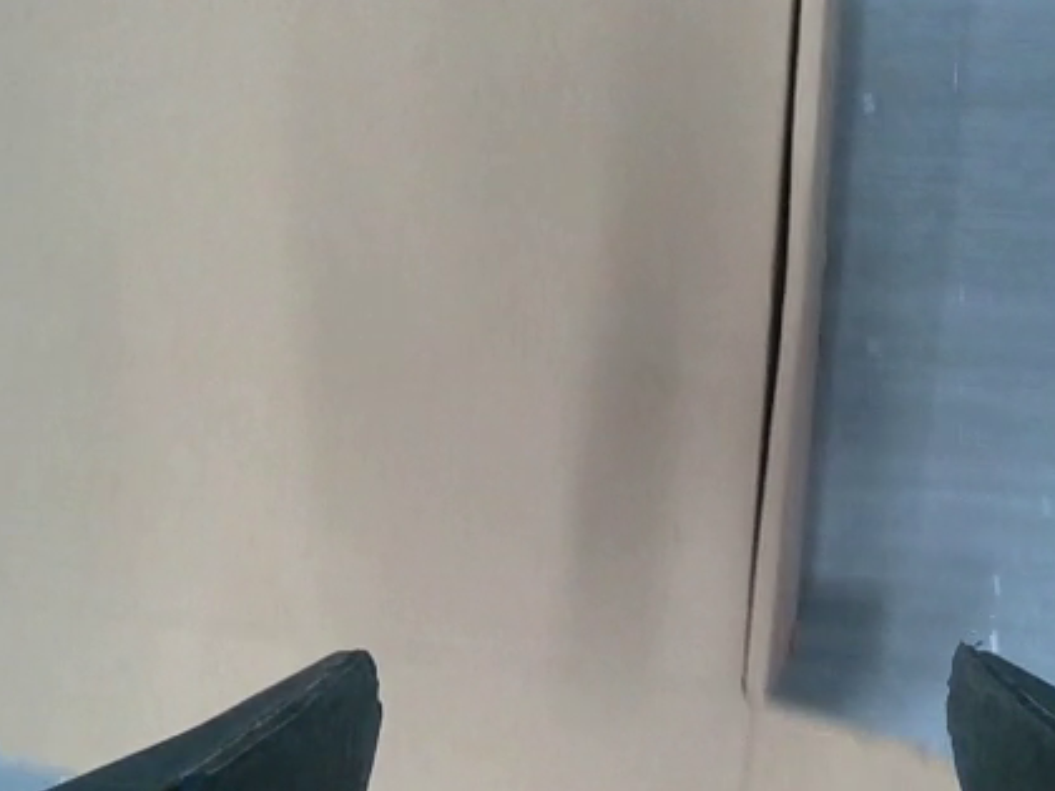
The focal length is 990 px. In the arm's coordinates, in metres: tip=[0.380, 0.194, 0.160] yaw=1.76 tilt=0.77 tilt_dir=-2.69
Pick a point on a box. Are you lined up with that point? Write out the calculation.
Box: at (355, 282)
Where the gripper would land, going straight down: (746, 573)
Error right in the image ≈ -0.098 m
Error up in the image ≈ 0.069 m
Image right, in the arm's axes = (cos(yaw), sin(yaw)) = (cos(1.76), sin(1.76)) = (-0.188, 0.982)
Image up, in the arm's axes = (-sin(yaw), cos(yaw)) = (-0.982, -0.188)
Move = error right * image right + error up * image up = -0.098 * (-0.188, 0.982) + 0.069 * (-0.982, -0.188) = (-0.049, -0.109) m
Target = tip + move = (0.380, 0.194) + (-0.049, -0.109) = (0.331, 0.085) m
Length of the move = sqrt((-0.049)^2 + (-0.109)^2) = 0.120 m
Lined up (within 0.02 m)? 0.120 >= 0.02, so no
